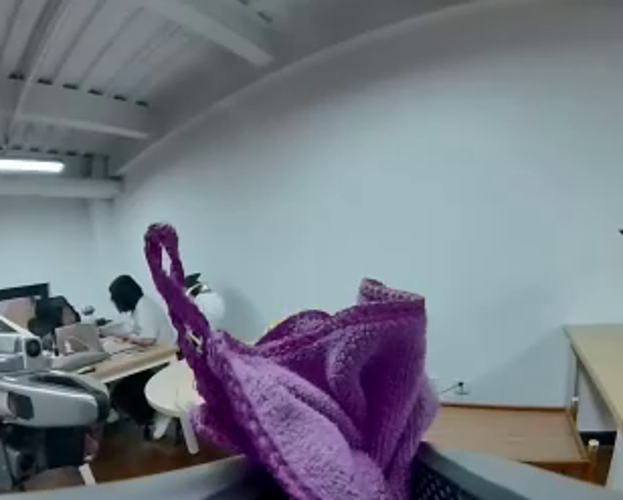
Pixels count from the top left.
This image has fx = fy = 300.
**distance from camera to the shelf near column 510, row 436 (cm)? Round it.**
56 cm.

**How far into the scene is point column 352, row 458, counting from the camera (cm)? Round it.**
7 cm.

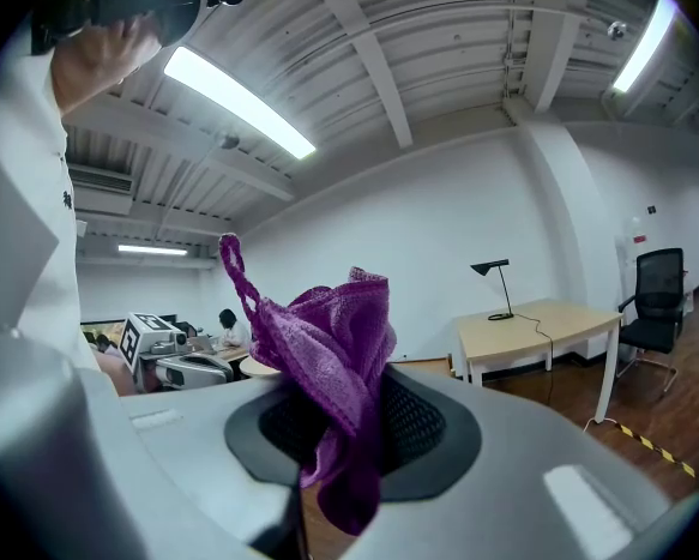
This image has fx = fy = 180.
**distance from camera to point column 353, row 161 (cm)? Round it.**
194 cm.

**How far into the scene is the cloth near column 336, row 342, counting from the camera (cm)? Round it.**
9 cm.

